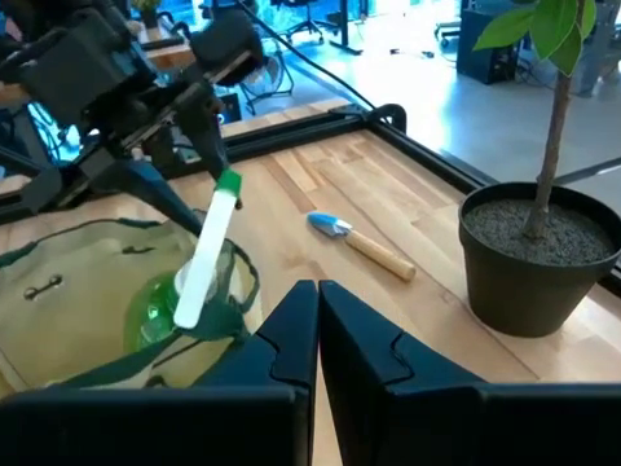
Prompt: Which sideways direction, left or right, would not bring the gripper nearer to the handle as the camera sees it?
Response: left

Prompt: If the next step is backing off from the handle, which way, right or left in the camera image, should the gripper head?
Response: left

